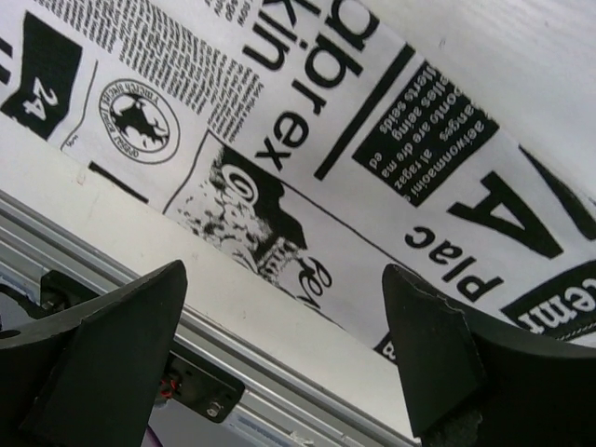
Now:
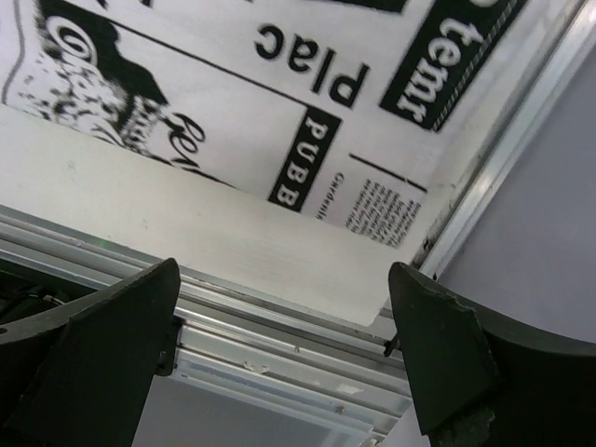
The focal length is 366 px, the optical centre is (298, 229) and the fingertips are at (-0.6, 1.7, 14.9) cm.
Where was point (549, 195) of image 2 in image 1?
out of view
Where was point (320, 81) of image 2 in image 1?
[453, 275]
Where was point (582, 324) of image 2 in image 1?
out of view
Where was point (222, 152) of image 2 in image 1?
[343, 300]
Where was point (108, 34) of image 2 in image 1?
[275, 191]
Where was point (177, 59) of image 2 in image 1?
[329, 221]
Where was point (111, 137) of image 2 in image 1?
[248, 264]
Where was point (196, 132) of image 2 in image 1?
[325, 278]
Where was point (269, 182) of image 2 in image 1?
[379, 336]
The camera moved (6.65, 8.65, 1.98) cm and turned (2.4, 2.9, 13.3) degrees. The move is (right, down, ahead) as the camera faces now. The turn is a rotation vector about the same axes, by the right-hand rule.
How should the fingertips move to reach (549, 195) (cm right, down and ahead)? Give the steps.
Same point in image 1: out of view, so can't triangulate
Estimated depth ≈ 20.8 cm
Right of the camera ≈ 14.5 cm
Down from the camera ≈ -2.0 cm
Offset = (right, down, depth) - fingertips = (14.5, -2.0, 20.8) - (-0.6, 1.7, 14.9) = (15.1, -3.7, 5.9) cm
Would the fingertips close on that exact spot? no
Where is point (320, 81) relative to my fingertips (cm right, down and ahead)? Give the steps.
Same point in image 1: (453, 275)
Lens distortion: small
Corrected for the turn = (453, 275) rotated by (-2.4, -2.9, -13.3) degrees = (440, 255)
Shift in y = 255 - 81 = 174 px
Pixels from centre = 255 - 229 = 26 px
Depth = (focal length × move down - pixels from centre × move ahead) / shift = (366 × 8.65 - 26 × 1.98) / 174 = (3165.9 - 51.48) / 174 = 3114.42 / 174 = 17.9 cm
Right of the camera = (x - centre x) × depth / focal length = (320 - 298) × 17.9 / 366 = 1.1 cm
Down from the camera = (y - centre y) × depth / focal length = (81 - 229) × 17.9 / 366 = -7.2 cm
Offset = (right, down, depth) - fingertips = (1.1, -7.2, 17.9) - (-0.6, 1.7, 14.9) = (1.7, -8.9, 3.0) cm
Would the fingertips close on that exact spot? no
